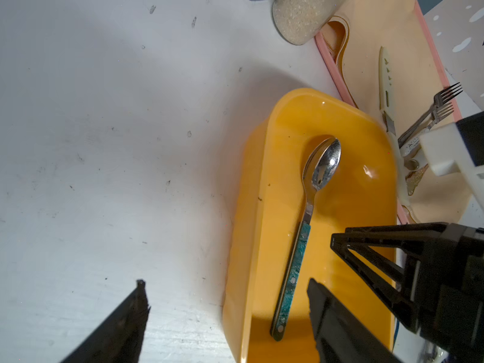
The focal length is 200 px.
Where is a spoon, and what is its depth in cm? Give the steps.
Position in the image: (321, 167)
Edge pixels: (276, 305), (331, 136)
Size in pixels = sqrt((331 - 276)^2 + (305 - 136)^2) = 178 px
True size ≈ 18.6 cm
Distance from the camera = focal length * true size / size in pixels = 200 * 18.6 / 178 = 20.9 cm
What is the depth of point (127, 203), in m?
0.17
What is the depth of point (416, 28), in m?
0.35
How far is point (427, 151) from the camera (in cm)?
15.7
